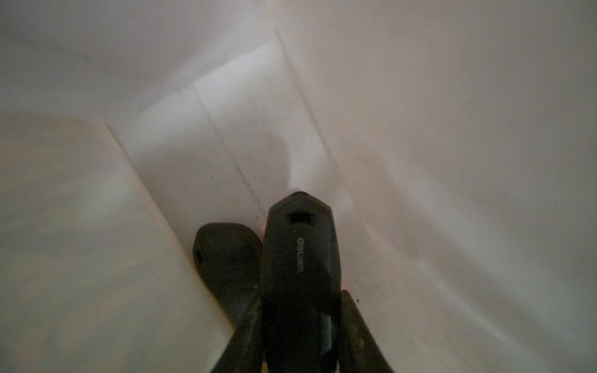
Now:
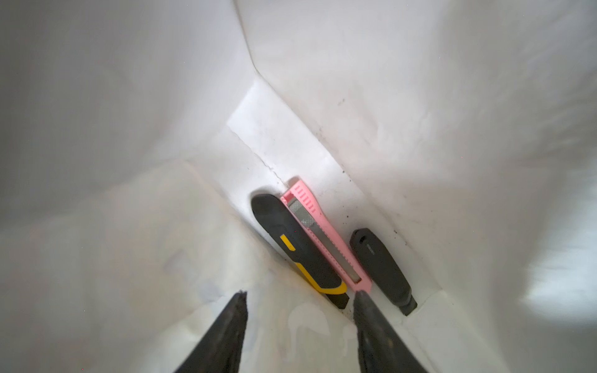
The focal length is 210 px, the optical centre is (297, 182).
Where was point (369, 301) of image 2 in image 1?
on the gripper
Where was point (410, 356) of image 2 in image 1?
on the gripper
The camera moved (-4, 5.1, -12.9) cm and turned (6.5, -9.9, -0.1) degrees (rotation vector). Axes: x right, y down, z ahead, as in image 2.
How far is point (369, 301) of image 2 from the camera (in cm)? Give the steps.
Match in image 1: it moves with the camera, so can't triangulate
Depth by eye ~ 8.4 cm
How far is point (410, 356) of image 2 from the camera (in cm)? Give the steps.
Match in image 1: it moves with the camera, so can't triangulate
Depth by eye ~ 6.2 cm
